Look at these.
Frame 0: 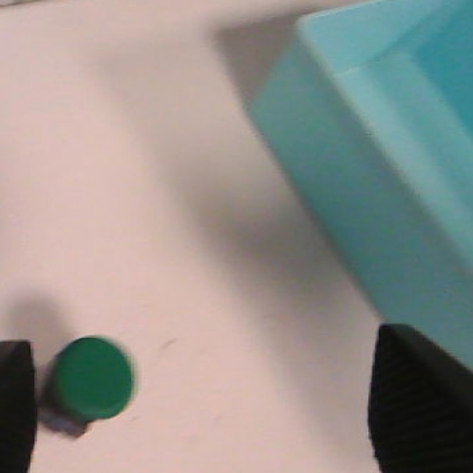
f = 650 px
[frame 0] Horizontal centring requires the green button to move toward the right.
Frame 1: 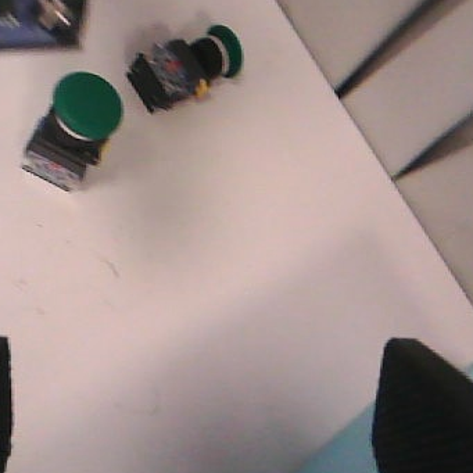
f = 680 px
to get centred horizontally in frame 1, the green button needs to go right.
